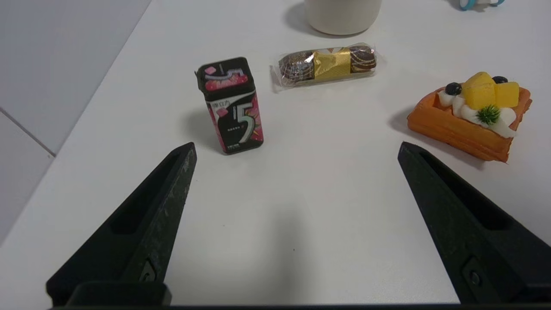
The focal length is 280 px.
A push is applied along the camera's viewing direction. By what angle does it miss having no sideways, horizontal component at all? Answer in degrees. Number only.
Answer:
38
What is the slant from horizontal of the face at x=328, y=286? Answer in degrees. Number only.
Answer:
0
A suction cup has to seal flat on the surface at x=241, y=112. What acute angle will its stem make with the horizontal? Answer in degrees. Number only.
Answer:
2
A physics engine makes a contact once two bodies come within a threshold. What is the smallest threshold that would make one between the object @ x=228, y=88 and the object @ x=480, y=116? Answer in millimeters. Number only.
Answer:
138
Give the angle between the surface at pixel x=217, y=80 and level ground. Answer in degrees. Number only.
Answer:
0
